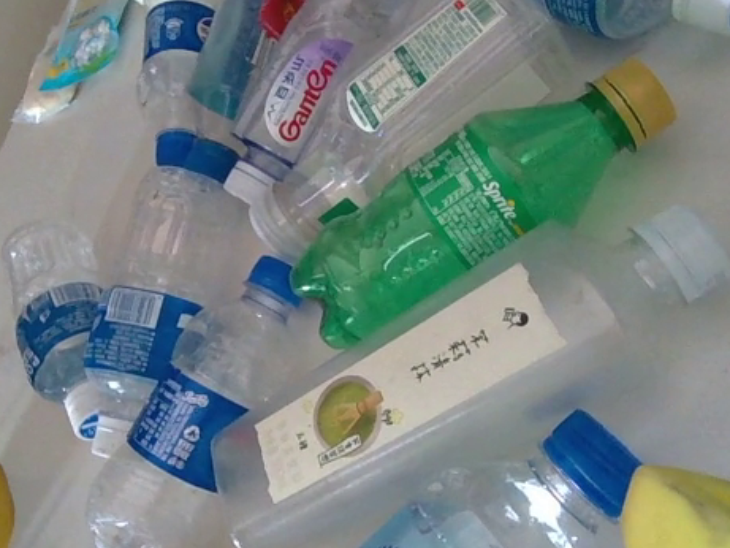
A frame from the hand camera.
If the yellow cap near [634, 91] and the green bottle near [524, 168] traded places, would the yellow cap near [634, 91] then be on the left or right of the green bottle near [524, 168] in the photo?
Answer: left
If the image were mirrored left-to-right, which side would the green bottle near [524, 168] be on relative to the yellow cap near [634, 91], left or right?
Answer: right
